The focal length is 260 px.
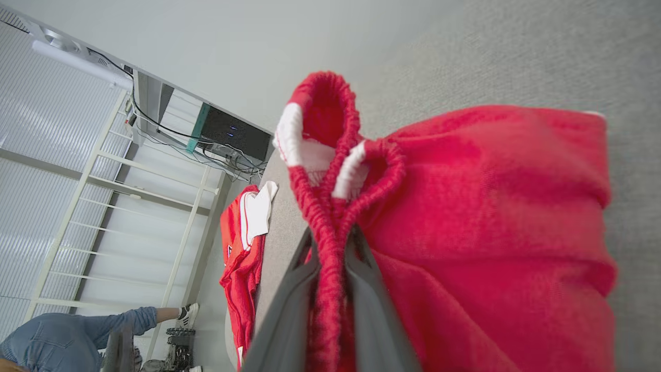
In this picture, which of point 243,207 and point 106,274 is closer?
point 243,207

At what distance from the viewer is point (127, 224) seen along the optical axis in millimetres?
2153

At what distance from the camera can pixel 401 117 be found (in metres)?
0.263

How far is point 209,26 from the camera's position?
0.628 m

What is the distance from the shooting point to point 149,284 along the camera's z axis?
2.240 metres

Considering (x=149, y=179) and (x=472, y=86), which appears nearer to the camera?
(x=472, y=86)

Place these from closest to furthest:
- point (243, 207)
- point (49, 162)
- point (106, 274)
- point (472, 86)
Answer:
1. point (472, 86)
2. point (243, 207)
3. point (49, 162)
4. point (106, 274)

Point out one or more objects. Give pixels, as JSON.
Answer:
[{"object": "waistband", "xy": [330, 171]}]

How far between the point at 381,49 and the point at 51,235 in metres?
2.609

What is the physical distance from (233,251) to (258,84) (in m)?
0.562

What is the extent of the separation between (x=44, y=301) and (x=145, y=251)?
2.370 feet

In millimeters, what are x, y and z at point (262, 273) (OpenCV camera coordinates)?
(-101, 131, 383)

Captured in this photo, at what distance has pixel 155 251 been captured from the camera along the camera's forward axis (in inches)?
89.37

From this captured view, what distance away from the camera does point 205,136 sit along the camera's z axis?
1498mm

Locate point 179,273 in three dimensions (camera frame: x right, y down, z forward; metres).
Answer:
(-1.398, 0.812, 2.343)

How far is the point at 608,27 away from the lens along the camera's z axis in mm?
143

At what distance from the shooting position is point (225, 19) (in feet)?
1.978

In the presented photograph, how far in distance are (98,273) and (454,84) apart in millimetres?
2805
